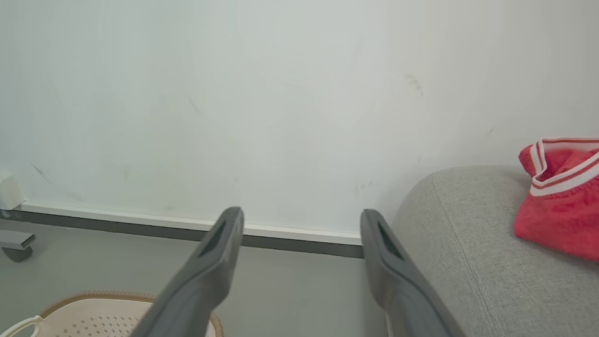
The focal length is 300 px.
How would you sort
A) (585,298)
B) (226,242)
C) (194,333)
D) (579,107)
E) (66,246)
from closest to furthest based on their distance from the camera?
1. (194,333)
2. (226,242)
3. (585,298)
4. (579,107)
5. (66,246)

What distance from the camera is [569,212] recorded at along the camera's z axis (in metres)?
0.25

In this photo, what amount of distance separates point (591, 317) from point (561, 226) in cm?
7.9

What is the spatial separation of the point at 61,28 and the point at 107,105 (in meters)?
0.16

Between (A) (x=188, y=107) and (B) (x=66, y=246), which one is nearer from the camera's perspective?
(A) (x=188, y=107)

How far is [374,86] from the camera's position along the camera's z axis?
55.3 centimetres

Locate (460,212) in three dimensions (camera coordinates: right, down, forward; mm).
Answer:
(197, 54, 353)

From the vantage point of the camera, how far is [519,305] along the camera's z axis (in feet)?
0.75

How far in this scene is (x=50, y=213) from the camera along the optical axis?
2.685ft

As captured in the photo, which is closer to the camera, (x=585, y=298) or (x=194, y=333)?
(x=194, y=333)

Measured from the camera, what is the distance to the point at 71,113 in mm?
679

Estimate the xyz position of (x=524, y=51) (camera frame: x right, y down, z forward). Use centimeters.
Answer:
(36.9, -19.3, 48.7)

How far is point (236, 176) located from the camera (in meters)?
0.69

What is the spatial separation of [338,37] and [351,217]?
379 mm

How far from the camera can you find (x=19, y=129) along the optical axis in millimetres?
722

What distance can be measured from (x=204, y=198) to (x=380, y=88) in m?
0.47

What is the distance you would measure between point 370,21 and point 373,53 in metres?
0.05

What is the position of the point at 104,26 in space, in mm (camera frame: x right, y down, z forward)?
(-368, -267, 582)

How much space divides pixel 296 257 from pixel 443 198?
0.44 meters

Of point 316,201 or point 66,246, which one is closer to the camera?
point 316,201

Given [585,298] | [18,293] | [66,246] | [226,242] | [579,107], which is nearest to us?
[226,242]

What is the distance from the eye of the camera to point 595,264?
0.24 metres

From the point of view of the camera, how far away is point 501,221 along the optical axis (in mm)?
316
